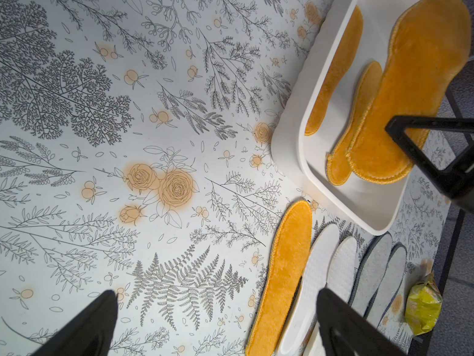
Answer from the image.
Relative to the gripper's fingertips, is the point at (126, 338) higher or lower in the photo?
lower
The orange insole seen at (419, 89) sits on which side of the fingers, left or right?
right
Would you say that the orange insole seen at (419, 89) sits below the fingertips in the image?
no
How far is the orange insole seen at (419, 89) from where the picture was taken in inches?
8.0
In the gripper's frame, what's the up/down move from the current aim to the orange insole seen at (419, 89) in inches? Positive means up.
+2.9
